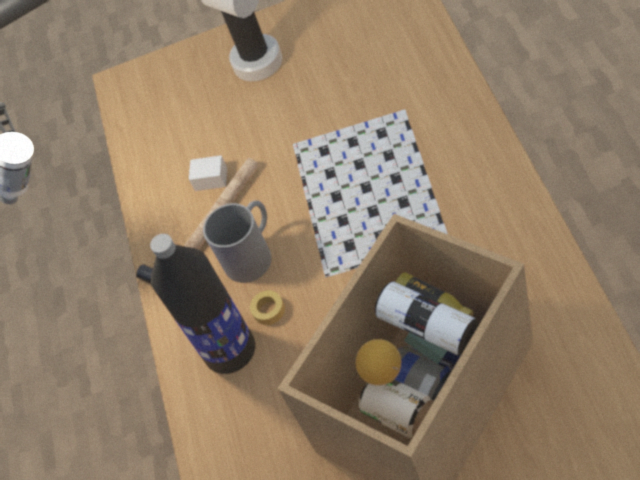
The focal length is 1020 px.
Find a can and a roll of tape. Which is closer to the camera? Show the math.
Can: at (425, 317), depth ≈ 133.8 cm
Roll of tape: at (271, 315), depth ≈ 161.8 cm
Comparison: 133.8 < 161.8
Answer: can
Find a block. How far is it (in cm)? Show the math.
Pixel: (208, 173)
Endpoints: (189, 176), (226, 170)
Apparent span = √((226 − 189)² + (176 − 170)²) = 37 px
Physical span ≈ 6.5 cm
Distance from the camera = focal length × physical span / apparent span = 1020 × 6.5 / 37 = 179.2 cm
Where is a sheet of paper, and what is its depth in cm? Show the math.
Pixel: (363, 187)
Endpoints: (309, 211), (426, 174)
Apparent span = √((426 − 309)² + (211 − 174)²) = 123 px
Physical span ≈ 20.9 cm
Distance from the camera = focal length × physical span / apparent span = 1020 × 20.9 / 123 = 173.3 cm
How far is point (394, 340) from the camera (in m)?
1.56
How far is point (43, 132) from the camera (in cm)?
307.0
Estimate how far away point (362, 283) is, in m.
1.40
